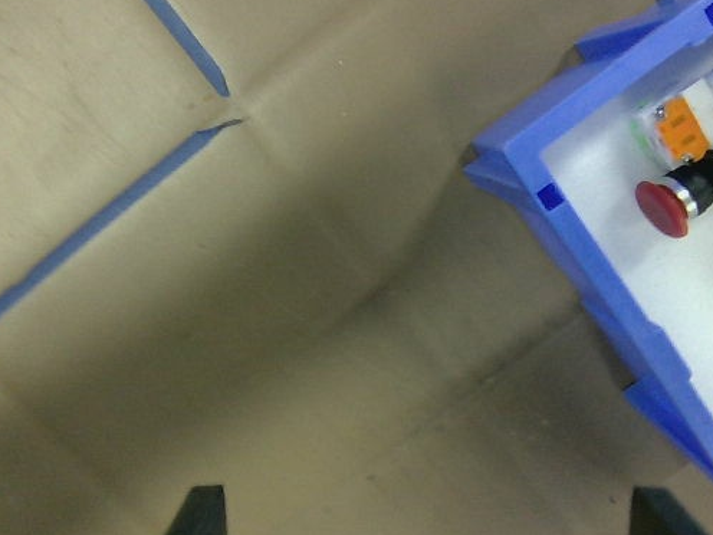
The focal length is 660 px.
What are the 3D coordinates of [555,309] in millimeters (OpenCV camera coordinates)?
(131, 28, 436)

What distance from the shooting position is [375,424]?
449mm

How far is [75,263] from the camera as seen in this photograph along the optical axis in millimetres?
416

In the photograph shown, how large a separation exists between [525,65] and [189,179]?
0.214 meters

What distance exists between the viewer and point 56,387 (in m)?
0.433

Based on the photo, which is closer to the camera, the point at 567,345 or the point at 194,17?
the point at 194,17

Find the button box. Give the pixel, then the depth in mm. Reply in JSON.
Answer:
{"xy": [571, 233], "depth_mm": 297}

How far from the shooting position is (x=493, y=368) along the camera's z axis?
0.444m

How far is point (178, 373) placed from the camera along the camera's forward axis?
0.434 meters

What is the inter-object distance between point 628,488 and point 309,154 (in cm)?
32.2

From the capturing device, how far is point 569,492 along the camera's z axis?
0.466 metres

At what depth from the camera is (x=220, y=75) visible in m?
0.396

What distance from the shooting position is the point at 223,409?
0.441 m

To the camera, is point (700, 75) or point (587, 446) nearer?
point (700, 75)

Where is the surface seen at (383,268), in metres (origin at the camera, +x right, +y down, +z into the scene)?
(0.017, 0.001, 0.426)

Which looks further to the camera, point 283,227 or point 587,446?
point 587,446

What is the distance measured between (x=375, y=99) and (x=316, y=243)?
9.5 cm

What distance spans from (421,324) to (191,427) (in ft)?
0.553
